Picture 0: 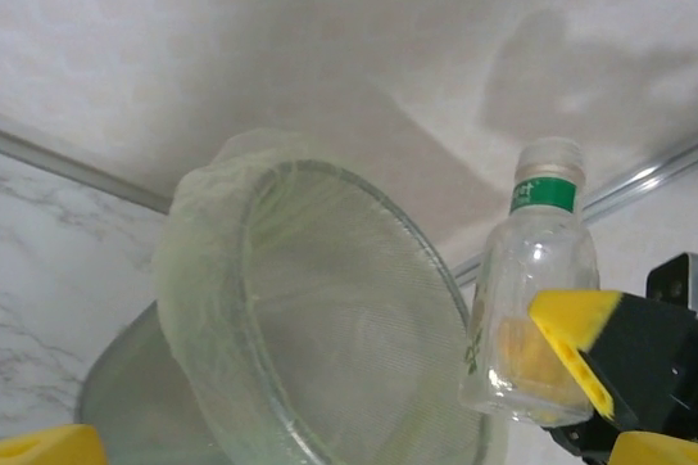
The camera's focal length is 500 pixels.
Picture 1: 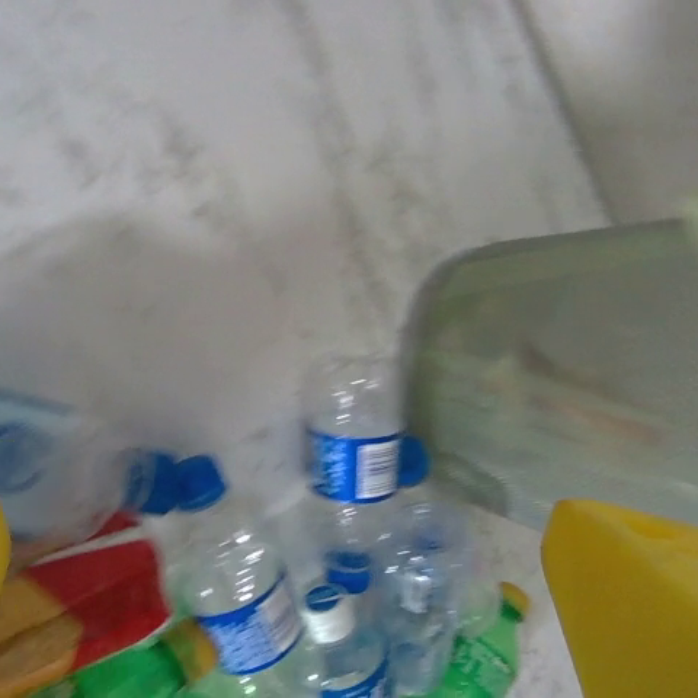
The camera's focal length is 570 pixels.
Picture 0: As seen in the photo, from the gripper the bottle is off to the right.
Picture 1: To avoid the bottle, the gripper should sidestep right.
